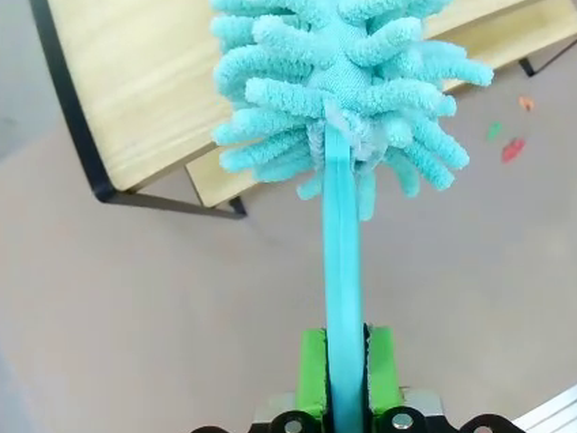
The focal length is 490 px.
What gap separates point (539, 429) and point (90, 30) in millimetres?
806

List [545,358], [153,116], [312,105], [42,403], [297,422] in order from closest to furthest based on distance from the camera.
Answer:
[297,422] → [312,105] → [153,116] → [545,358] → [42,403]

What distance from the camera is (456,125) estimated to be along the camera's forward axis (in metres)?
0.564

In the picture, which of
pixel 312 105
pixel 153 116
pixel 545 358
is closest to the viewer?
pixel 312 105

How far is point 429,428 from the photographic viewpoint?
0.333 ft

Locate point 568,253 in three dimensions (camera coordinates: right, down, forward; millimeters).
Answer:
(348, 46, 546)

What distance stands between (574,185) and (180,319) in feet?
1.705

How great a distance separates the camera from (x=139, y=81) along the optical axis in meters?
0.236

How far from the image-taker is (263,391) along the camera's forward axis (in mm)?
573

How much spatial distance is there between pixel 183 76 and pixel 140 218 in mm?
386

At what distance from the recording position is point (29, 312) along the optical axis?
1.978ft

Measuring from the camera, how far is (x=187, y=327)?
583 millimetres

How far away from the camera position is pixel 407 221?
56.5 cm

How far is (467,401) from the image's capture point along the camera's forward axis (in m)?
0.551

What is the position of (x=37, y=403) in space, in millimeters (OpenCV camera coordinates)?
(-357, 257, 598)

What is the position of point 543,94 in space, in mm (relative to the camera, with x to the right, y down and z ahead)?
(320, -157, 555)

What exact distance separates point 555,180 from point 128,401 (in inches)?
24.07

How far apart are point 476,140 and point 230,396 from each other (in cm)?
43.3

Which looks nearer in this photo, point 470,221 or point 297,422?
point 297,422

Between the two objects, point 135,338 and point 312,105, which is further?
point 135,338

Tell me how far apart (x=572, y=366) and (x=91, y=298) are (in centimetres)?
62.5

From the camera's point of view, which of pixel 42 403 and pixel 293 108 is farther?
pixel 42 403

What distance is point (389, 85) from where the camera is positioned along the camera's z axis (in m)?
0.144
